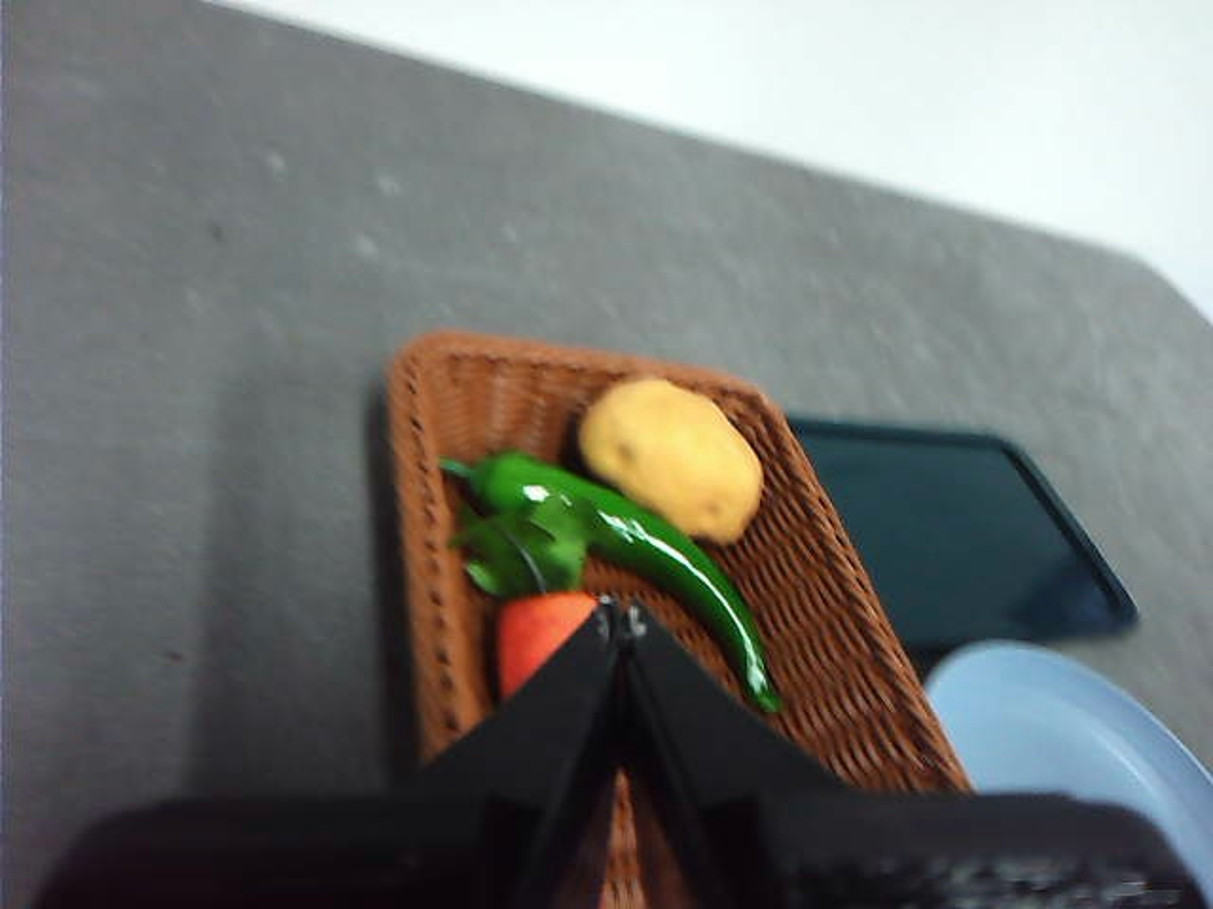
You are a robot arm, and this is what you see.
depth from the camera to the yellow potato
0.370 meters.
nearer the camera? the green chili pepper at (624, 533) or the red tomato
The red tomato.
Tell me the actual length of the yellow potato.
0.086 meters.
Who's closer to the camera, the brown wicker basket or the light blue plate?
The brown wicker basket.
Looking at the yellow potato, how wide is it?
0.057 meters.
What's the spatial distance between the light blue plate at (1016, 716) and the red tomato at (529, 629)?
0.275 meters.
